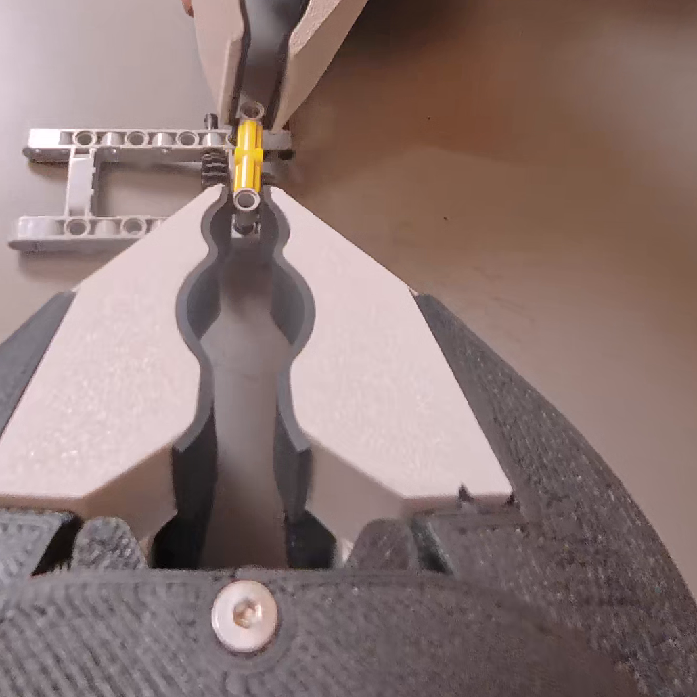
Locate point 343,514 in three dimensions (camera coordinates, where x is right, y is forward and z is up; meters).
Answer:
(-0.002, 0.077, -0.020)

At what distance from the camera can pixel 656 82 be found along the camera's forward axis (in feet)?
0.895

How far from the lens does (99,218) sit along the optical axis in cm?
15.1

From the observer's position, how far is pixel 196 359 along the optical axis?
81 mm

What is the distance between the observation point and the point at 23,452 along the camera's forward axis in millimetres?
66

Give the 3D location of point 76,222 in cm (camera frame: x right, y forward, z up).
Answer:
(-8.2, 14.9, 3.8)

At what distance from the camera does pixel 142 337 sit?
0.273 feet

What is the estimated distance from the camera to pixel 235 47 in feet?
0.449

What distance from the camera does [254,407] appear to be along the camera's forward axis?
161mm

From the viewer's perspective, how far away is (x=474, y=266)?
203 mm

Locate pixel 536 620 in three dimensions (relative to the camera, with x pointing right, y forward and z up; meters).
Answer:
(0.016, 0.060, -0.024)

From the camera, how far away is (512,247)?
8.35 inches
